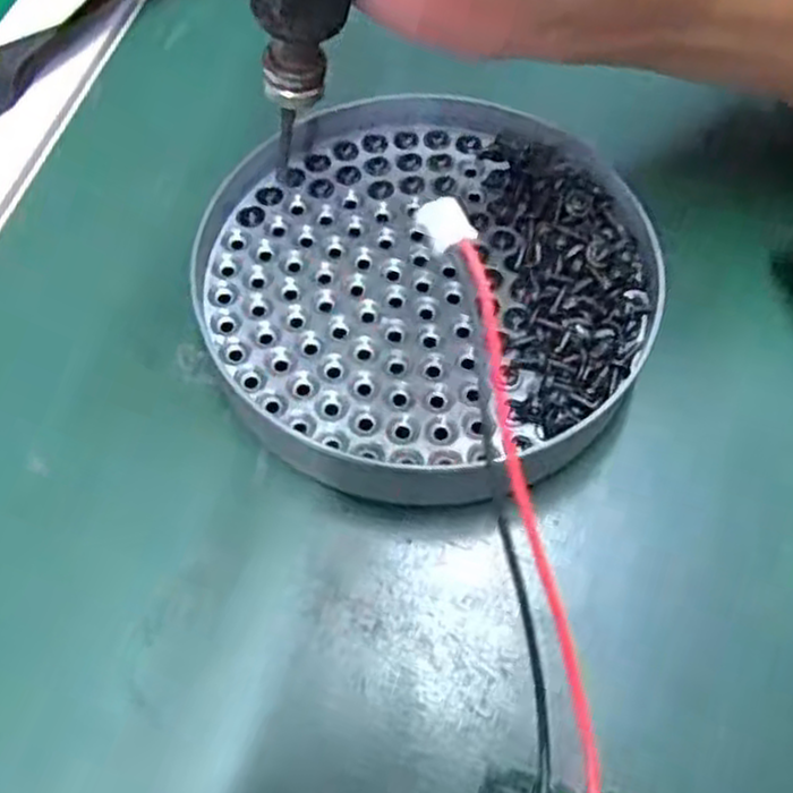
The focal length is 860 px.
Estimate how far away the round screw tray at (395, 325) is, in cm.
22.2
